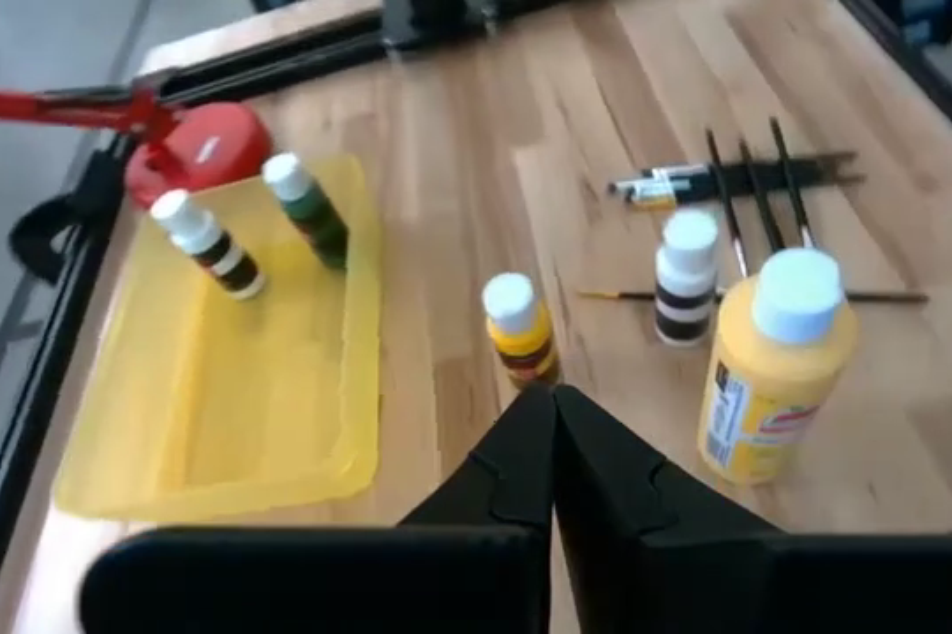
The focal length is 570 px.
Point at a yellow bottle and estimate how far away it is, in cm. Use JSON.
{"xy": [787, 317], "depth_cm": 19.3}
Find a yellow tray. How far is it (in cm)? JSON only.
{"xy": [226, 428], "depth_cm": 41.2}
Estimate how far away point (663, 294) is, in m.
0.33
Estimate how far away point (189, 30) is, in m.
2.71
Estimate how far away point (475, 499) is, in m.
0.06
